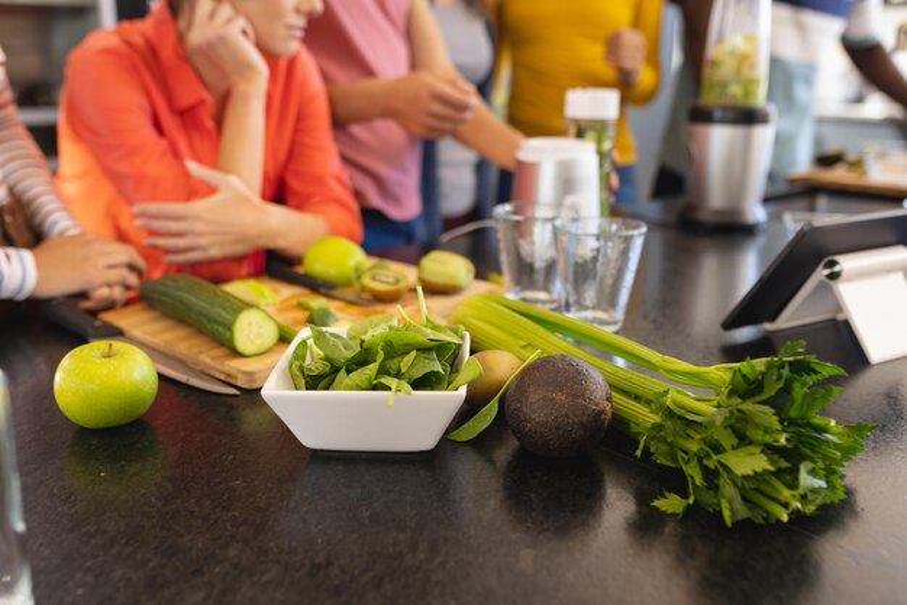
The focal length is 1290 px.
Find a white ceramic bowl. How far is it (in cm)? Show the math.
Location: (362, 413)
Edge pixels: (268, 404), (452, 419)
Apparent size = √((452 - 268)² + (419 - 404)²) = 185 px
Real size ≈ 13.9 cm
Depth = focal length · real size / apparent size = 1290 · 13.9 / 185 = 96.9 cm
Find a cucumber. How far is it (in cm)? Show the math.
Location: (212, 313)
Edge pixels: (144, 282), (276, 342)
Apparent size = √((276 - 144)² + (342 - 282)²) = 145 px
Real size ≈ 13.5 cm
Depth = focal length · real size / apparent size = 1290 · 13.5 / 145 = 120.1 cm
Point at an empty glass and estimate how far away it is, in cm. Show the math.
Location: (599, 267)
Edge pixels: (596, 324), (600, 219)
Apparent size = √((600 - 596)² + (324 - 219)²) = 105 px
Real size ≈ 10.4 cm
Depth = focal length · real size / apparent size = 1290 · 10.4 / 105 = 127.8 cm
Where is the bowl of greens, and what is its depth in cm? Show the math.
Location: (371, 385)
Edge pixels: (264, 397), (478, 371)
Apparent size = √((478 - 264)² + (397 - 371)²) = 216 px
Real size ≈ 16.4 cm
Depth = focal length · real size / apparent size = 1290 · 16.4 / 216 = 97.9 cm
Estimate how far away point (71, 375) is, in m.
1.035
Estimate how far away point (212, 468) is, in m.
0.988
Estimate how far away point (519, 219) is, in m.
1.341
